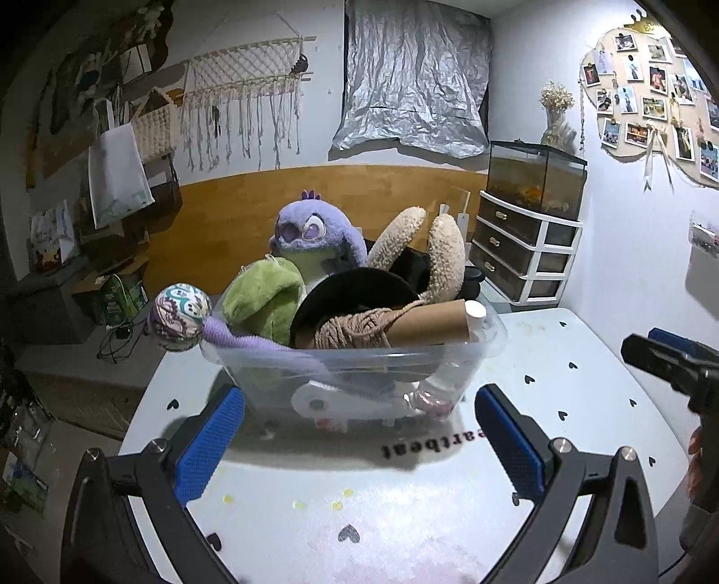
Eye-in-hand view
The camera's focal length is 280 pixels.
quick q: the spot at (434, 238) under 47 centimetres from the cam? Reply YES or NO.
YES
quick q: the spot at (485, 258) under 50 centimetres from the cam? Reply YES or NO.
NO
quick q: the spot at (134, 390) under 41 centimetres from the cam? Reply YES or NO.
NO
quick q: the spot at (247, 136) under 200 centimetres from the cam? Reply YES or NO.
YES
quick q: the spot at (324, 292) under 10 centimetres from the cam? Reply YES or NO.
NO
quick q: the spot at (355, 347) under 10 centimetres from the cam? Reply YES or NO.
NO
